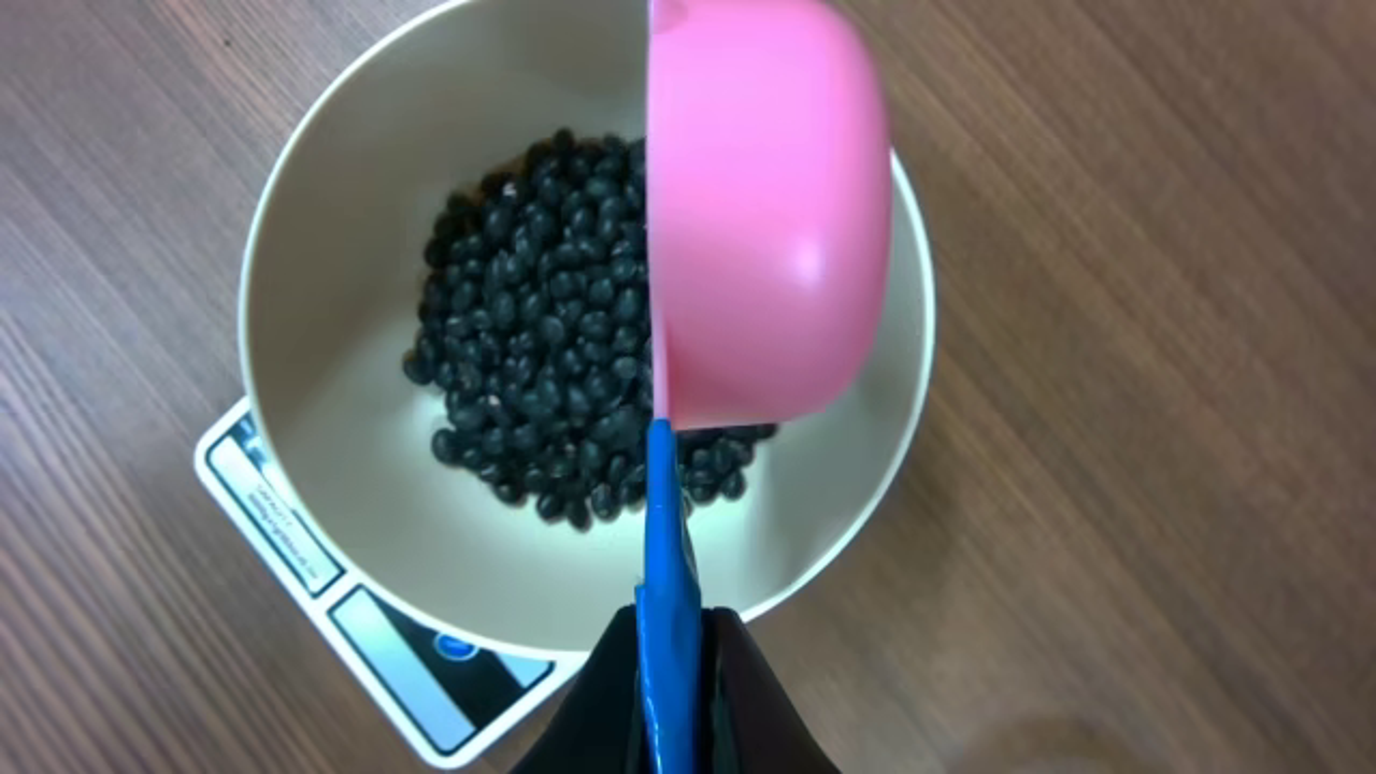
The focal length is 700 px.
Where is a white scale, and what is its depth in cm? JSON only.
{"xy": [456, 691], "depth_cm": 24.3}
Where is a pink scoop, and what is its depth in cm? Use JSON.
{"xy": [766, 151], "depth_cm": 10.2}
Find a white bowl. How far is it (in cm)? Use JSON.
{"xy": [499, 72], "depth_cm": 19.6}
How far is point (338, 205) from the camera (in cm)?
18.9
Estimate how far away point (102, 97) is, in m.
0.28
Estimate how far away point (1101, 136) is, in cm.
27.4
